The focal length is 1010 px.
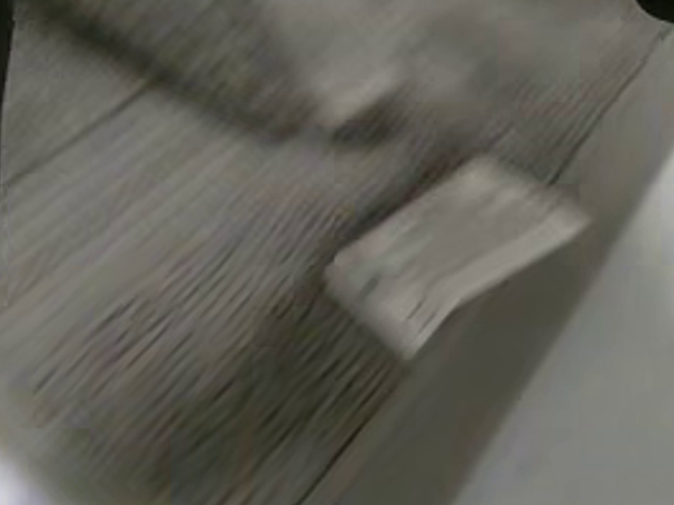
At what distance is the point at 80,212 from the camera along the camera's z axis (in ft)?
0.67

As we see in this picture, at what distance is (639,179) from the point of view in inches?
9.26

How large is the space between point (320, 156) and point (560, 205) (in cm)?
5.5

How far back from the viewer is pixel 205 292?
0.19 metres

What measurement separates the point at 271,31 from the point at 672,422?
134 millimetres

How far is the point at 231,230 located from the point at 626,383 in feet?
0.27

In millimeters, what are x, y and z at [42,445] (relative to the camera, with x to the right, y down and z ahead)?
(-47, 30, 164)

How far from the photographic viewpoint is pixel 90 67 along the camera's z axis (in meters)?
0.24

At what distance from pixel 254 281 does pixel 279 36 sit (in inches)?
3.22

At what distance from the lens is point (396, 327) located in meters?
0.19

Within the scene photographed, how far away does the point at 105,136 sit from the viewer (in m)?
0.22

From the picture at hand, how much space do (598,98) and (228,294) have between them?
12.0cm

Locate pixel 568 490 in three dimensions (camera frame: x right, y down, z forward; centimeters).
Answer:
(3.9, 4.1, 17.1)

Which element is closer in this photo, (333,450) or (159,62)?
(333,450)

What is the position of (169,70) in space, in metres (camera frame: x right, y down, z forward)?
(-0.040, -0.044, 0.242)

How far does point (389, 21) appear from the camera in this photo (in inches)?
10.64

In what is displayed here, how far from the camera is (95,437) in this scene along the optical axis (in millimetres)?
167

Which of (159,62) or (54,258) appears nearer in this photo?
(54,258)

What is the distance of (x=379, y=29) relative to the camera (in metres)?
0.27

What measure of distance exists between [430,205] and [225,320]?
5.5 cm
